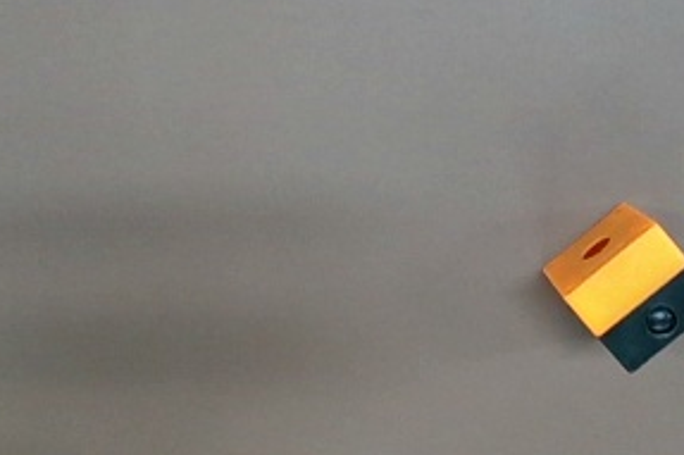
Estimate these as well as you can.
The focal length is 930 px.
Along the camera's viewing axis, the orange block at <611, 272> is 54.9 centimeters out.
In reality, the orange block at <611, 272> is 6.9 centimeters wide.
